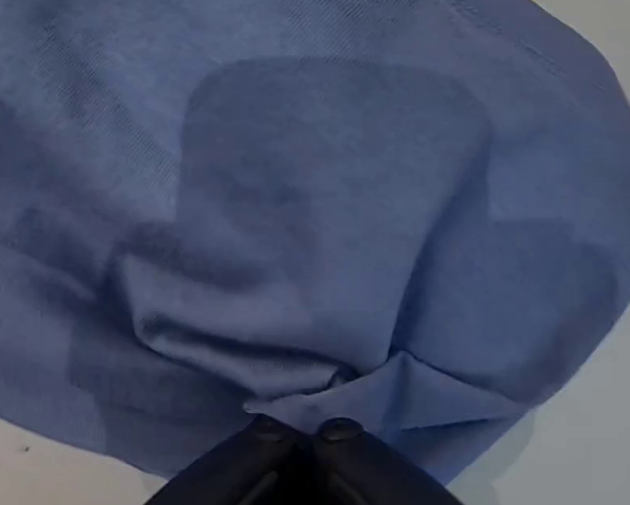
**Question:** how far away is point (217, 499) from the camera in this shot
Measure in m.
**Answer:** It's roughly 0.071 m from the lens.

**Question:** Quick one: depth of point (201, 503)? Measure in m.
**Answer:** I'd say 0.069 m.

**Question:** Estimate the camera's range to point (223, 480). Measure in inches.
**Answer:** Depth: 3.0 in.

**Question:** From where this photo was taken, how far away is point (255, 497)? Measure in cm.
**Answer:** Estimated at 7.6 cm.

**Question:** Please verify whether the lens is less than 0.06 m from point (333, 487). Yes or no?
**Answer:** no

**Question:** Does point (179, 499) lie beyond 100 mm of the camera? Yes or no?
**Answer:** no

